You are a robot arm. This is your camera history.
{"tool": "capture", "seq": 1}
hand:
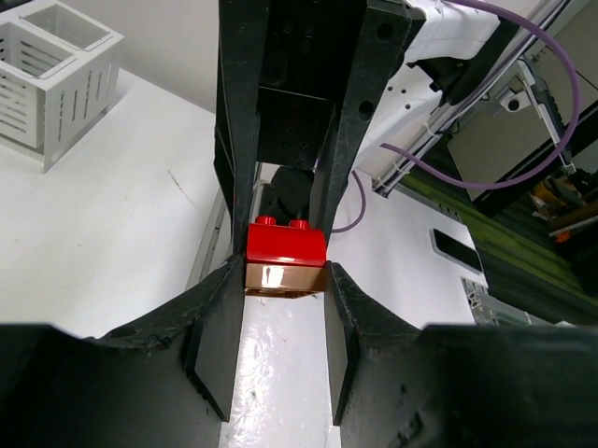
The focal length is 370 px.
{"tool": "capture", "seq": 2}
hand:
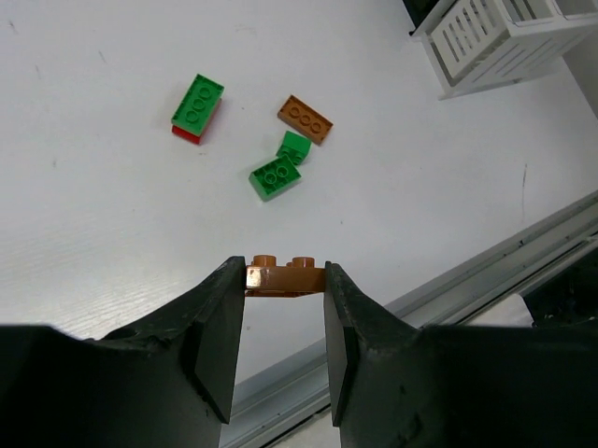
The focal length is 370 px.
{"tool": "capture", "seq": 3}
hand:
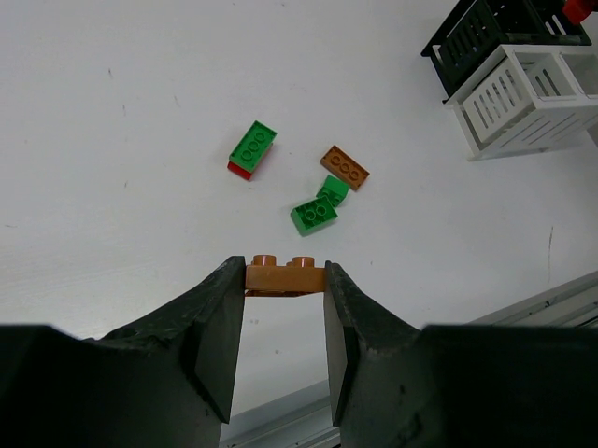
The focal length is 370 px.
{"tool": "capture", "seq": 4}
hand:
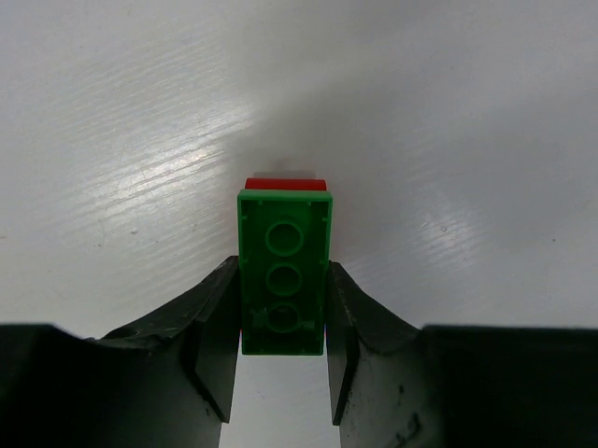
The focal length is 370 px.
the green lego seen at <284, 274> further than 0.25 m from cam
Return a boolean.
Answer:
False
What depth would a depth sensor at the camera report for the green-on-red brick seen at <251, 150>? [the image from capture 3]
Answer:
0.441 m
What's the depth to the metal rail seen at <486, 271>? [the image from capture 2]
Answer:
0.490 m
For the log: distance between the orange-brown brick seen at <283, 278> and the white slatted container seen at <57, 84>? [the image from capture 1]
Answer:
0.417 m
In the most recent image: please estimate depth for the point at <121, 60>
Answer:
0.138 m
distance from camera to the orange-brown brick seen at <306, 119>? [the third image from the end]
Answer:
0.448 m
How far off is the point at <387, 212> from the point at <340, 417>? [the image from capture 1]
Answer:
0.790 m
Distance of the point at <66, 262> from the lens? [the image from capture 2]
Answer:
0.339 m
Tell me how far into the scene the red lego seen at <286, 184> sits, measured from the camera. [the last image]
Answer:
0.138 m
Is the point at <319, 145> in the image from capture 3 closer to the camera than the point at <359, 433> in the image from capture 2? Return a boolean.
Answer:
False
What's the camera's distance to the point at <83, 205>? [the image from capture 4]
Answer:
0.154 m
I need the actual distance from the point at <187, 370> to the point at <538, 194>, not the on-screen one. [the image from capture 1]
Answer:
4.938 m
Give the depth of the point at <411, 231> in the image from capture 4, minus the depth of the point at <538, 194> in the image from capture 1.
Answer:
-3.982 m
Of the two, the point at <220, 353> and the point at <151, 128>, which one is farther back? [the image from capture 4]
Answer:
The point at <151, 128>
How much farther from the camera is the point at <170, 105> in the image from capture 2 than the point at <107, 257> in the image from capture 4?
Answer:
0.245 m
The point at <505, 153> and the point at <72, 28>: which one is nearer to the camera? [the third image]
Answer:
The point at <72, 28>
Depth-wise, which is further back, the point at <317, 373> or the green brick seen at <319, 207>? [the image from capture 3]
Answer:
The green brick seen at <319, 207>
